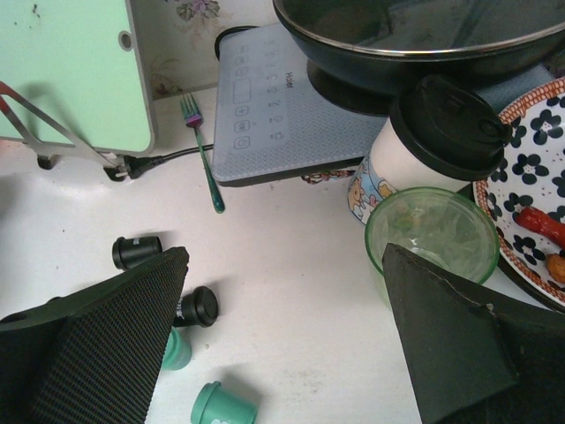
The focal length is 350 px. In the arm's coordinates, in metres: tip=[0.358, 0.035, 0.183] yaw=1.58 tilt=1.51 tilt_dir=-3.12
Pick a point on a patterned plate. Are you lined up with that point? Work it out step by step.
Patterned plate: at (528, 178)
Spot straight below the gripper: (322, 357)
Gap right in the picture ≈ 0.189 m
Gap up in the picture ≈ 0.124 m
Picture right, in the arm's axes = (cos(yaw), sin(yaw)) = (cos(1.58), sin(1.58)) = (-0.009, 1.000)
Picture up, in the arm's axes = (-sin(yaw), cos(yaw)) = (-1.000, -0.009)
Move = gap right · picture right + gap up · picture up = 0.189 · (-0.009, 1.000) + 0.124 · (-1.000, -0.009) = (-0.126, 0.188) m
Goal = tip + move = (0.358, 0.035) + (-0.126, 0.188) = (0.232, 0.223) m
Distance to move = √((-0.126)² + 0.188²) = 0.226 m
Lined up (within 0.02 m)? 0.226 ≥ 0.02, so no
